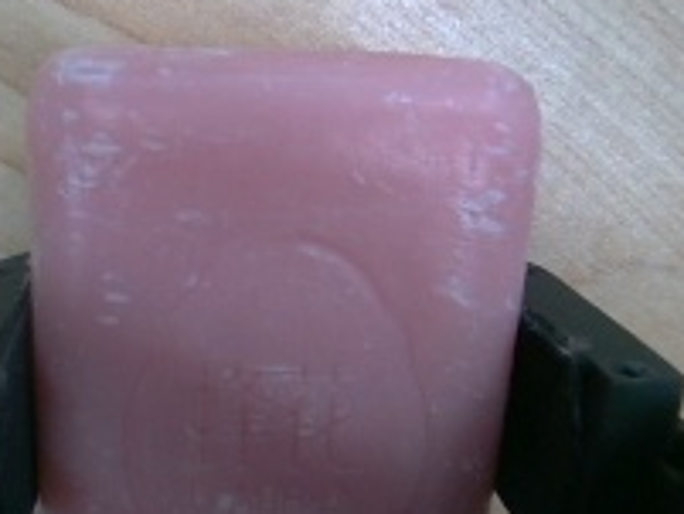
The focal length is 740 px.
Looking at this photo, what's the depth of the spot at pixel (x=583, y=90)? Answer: approximately 10.4 centimetres
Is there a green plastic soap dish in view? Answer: no
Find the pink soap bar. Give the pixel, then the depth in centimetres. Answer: (x=277, y=369), 7.2 centimetres
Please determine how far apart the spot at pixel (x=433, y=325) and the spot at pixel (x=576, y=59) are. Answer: approximately 4.7 centimetres
